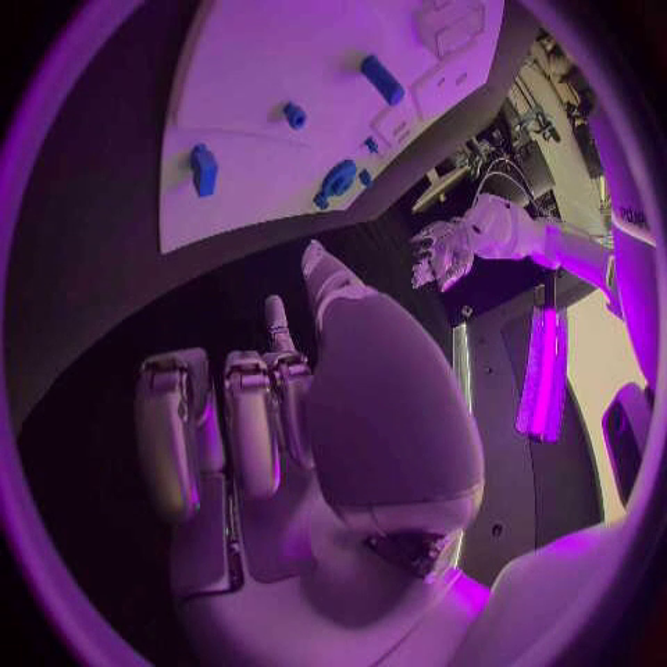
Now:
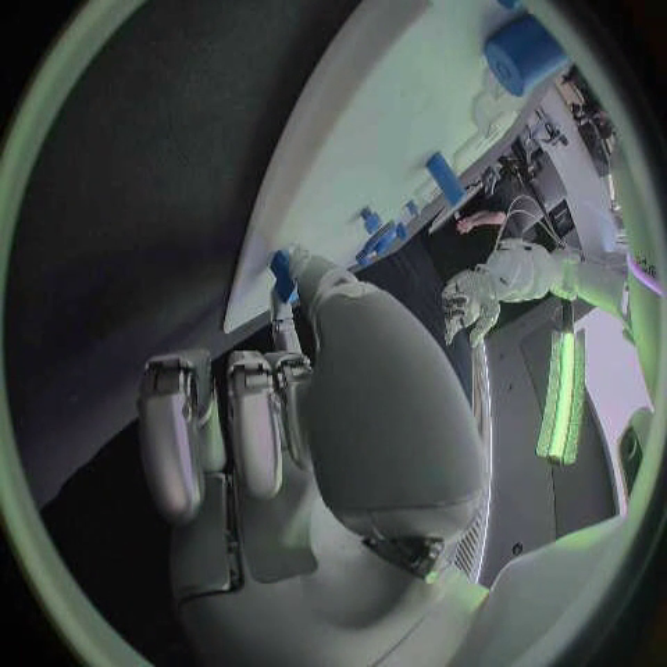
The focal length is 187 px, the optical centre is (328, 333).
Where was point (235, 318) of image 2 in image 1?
[173, 235]
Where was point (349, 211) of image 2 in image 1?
[270, 103]
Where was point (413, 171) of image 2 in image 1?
[348, 75]
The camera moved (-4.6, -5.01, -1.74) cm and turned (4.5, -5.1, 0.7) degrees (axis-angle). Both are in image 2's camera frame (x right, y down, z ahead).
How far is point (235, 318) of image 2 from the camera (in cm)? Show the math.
In image 1: (173, 235)
Lens distortion: too large to triangulate
Depth: about 16.4 cm
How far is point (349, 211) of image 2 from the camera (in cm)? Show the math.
In image 1: (270, 103)
Lens distortion: too large to triangulate
Depth: about 11.7 cm
